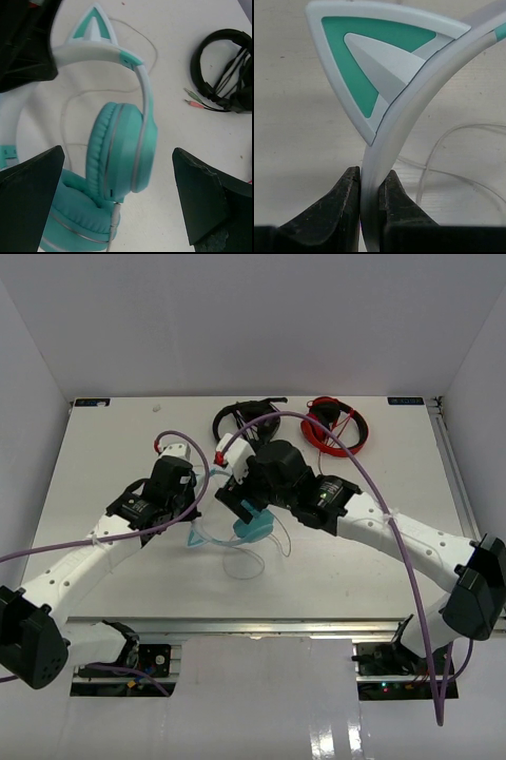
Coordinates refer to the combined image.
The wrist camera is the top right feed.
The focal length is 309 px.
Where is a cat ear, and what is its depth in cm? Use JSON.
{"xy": [375, 52], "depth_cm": 10.5}
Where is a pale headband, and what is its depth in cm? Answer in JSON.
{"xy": [409, 94], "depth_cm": 10.7}
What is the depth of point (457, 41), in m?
0.101
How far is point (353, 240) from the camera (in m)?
0.092
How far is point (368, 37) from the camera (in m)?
0.104
